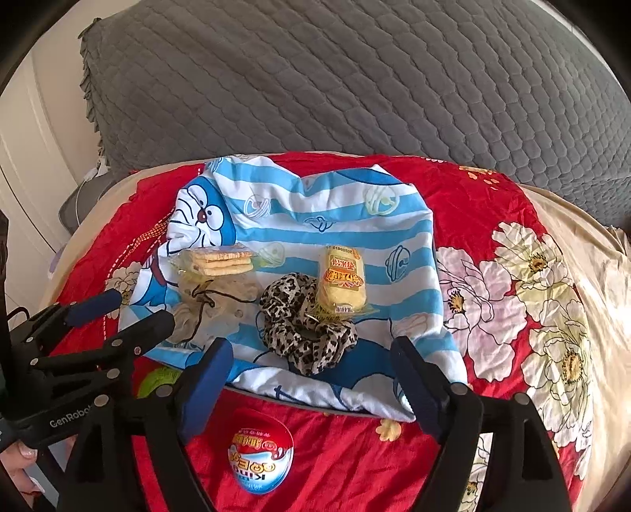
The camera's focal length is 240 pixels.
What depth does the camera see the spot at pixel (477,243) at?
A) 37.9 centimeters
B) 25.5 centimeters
B
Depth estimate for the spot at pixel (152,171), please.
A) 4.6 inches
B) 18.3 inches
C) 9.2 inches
B
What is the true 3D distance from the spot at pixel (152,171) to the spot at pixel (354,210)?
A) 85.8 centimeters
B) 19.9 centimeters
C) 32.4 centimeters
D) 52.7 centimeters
D
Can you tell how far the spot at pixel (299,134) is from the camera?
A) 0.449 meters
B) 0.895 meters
A
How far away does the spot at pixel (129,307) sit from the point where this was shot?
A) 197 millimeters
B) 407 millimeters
A
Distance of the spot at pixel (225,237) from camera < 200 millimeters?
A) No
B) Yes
A
